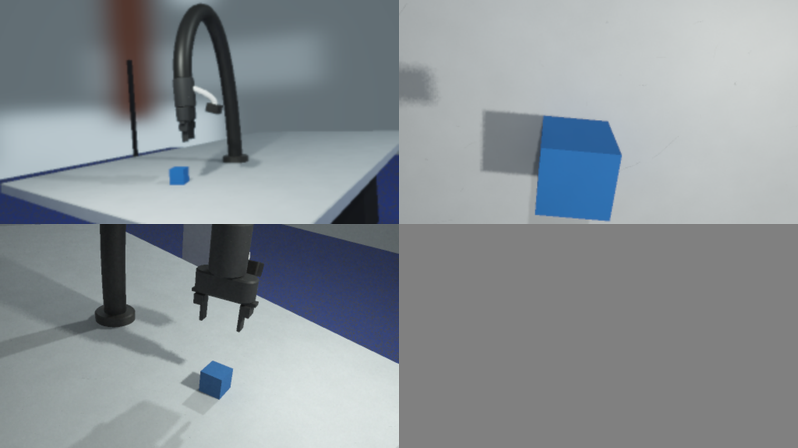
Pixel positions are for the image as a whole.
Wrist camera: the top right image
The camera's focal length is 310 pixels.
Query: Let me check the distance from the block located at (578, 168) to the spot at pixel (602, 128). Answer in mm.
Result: Close to 33 mm.
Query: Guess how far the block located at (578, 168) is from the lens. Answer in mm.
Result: 156 mm, roughly.
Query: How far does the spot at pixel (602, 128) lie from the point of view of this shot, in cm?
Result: Depth: 18 cm.
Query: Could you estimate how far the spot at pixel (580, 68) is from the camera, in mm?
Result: Roughly 177 mm from the viewpoint.
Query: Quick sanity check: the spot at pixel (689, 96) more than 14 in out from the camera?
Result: No
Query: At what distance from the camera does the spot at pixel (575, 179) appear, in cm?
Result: Somewhere near 16 cm.
